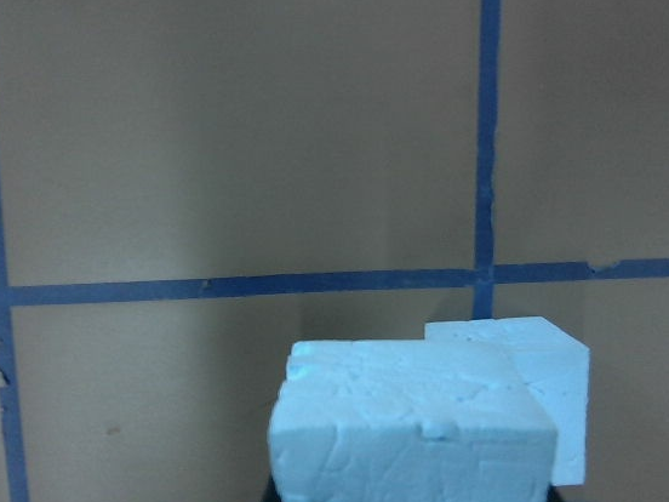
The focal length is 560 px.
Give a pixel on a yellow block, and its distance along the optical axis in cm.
No yellow block in this image.
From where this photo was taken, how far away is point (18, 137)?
27.5 cm.
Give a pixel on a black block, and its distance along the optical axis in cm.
Not in view.
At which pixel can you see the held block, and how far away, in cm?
(407, 450), 11.5 cm
